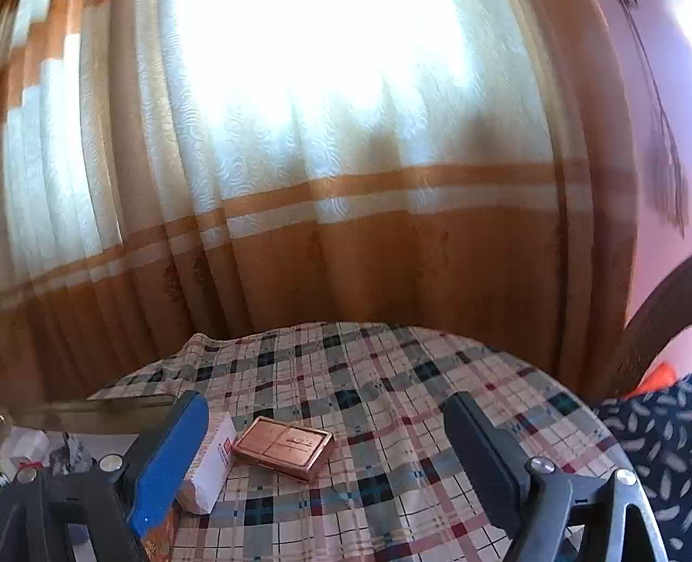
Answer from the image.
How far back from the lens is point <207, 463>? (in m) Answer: 0.188 metres
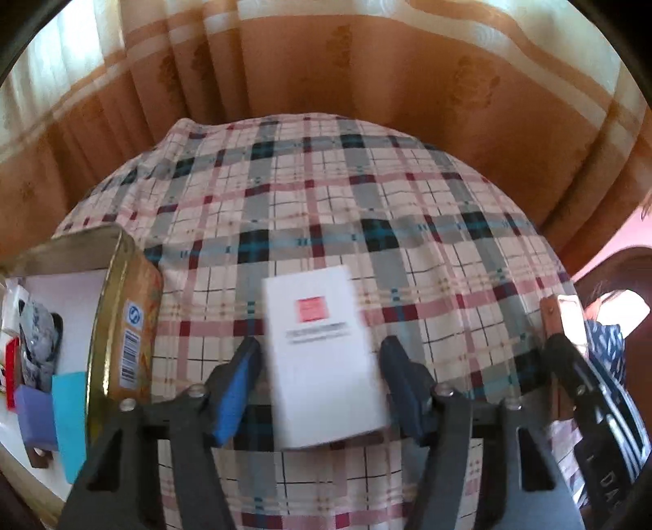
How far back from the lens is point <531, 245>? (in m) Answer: 0.144 metres
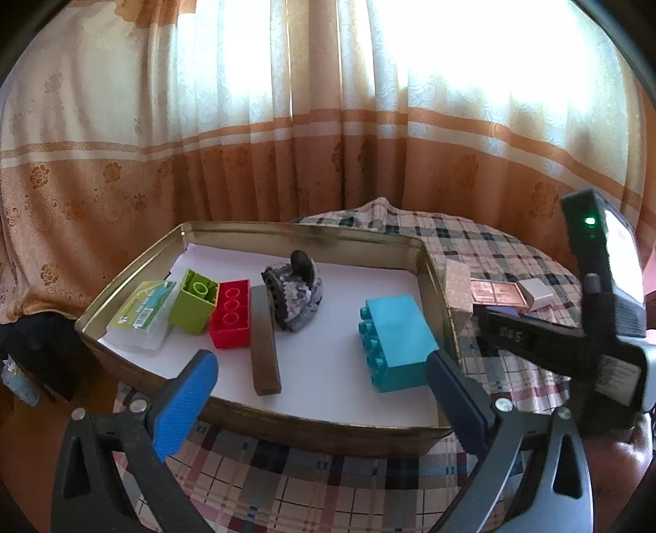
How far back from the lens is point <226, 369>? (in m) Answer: 0.167 metres
